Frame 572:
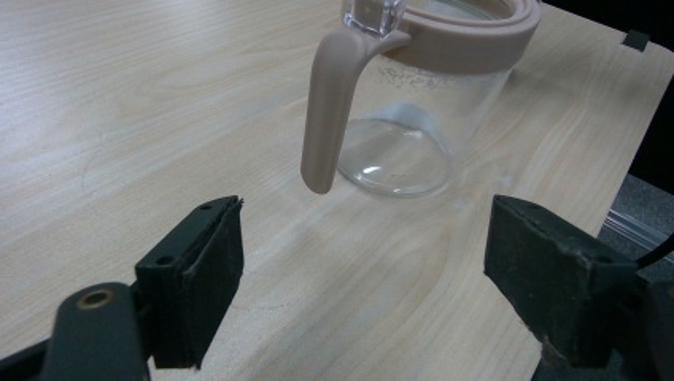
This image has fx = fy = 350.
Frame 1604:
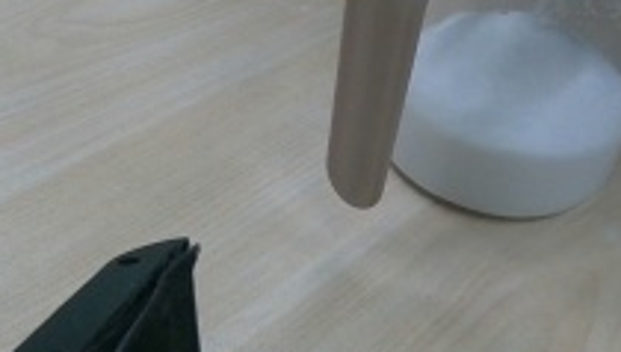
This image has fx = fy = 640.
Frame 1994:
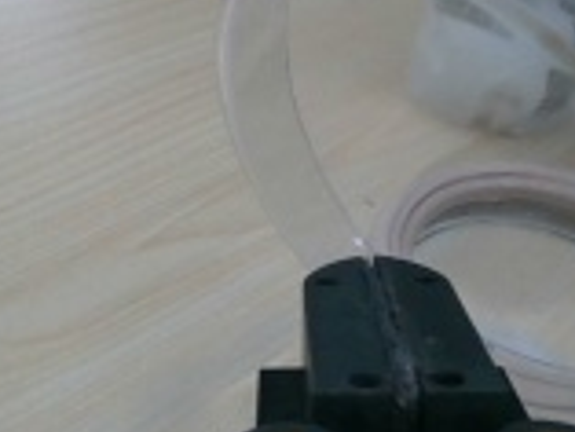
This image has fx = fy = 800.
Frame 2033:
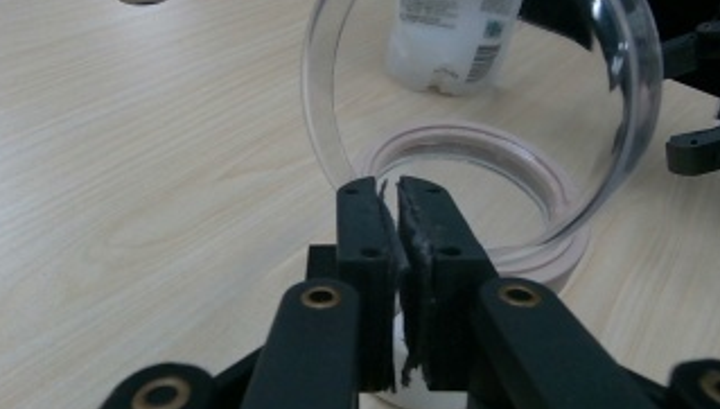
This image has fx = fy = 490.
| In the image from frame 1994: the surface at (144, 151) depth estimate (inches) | 13.6 |
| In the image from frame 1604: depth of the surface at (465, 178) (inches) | 7.1 |
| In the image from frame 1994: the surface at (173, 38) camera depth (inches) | 16.9 |
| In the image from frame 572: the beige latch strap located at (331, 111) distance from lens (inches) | 4.8 |
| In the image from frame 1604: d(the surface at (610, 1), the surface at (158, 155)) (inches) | 5.2 |
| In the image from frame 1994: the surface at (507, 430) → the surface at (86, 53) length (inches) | 14.5 |
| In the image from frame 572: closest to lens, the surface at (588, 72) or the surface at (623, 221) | surface at (588, 72) |
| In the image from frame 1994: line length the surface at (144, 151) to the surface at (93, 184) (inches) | 1.2 |
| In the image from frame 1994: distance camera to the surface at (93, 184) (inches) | 12.8 |
